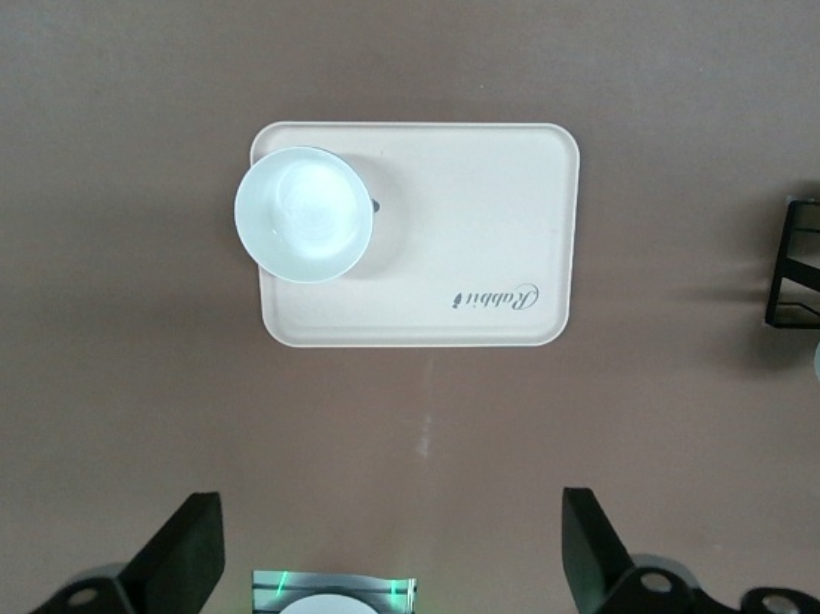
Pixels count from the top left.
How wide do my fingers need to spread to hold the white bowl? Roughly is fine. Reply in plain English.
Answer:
The width of the white bowl is 12 centimeters.
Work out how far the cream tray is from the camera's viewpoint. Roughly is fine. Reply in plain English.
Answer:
The picture puts the cream tray at a depth of 56 centimeters.
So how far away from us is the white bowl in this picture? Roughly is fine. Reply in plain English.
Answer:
In this image, the depth of the white bowl is roughly 54 centimeters.
